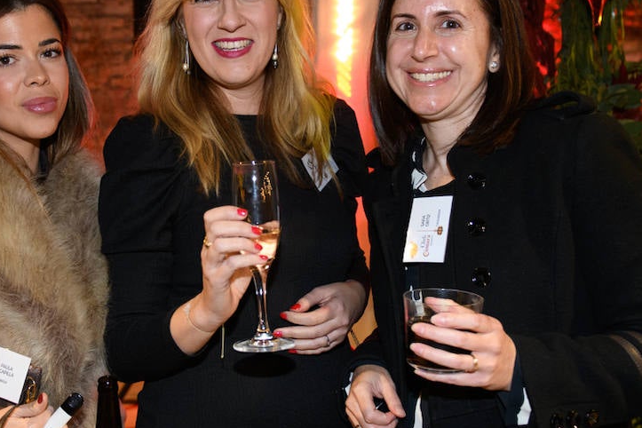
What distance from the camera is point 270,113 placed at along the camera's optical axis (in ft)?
6.24

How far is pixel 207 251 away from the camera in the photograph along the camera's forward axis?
4.52 ft

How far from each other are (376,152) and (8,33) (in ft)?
3.01

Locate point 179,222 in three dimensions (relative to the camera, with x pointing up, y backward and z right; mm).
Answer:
(-19, -1699, -318)

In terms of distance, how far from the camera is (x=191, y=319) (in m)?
1.49

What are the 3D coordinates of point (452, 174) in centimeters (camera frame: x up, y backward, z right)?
(8, -160, 27)

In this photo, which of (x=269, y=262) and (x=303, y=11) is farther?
(x=303, y=11)

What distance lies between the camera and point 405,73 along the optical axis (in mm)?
1611

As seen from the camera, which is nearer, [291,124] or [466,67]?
[466,67]

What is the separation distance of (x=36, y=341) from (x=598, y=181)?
3.74 feet

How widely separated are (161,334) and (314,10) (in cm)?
354

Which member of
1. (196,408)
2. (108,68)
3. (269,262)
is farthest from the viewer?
(108,68)

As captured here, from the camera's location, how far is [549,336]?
51.8 inches

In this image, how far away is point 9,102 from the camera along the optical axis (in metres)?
1.69

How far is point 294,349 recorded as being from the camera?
5.15 feet

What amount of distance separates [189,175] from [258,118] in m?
0.28

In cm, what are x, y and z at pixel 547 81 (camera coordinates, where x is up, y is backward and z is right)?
(58, -344, 98)

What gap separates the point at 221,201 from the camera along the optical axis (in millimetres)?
1716

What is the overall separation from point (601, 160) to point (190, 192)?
2.76ft

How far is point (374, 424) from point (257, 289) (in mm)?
360

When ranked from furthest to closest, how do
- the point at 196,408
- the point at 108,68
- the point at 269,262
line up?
the point at 108,68, the point at 196,408, the point at 269,262

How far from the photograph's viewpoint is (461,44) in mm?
1557

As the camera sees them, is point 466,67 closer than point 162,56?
Yes
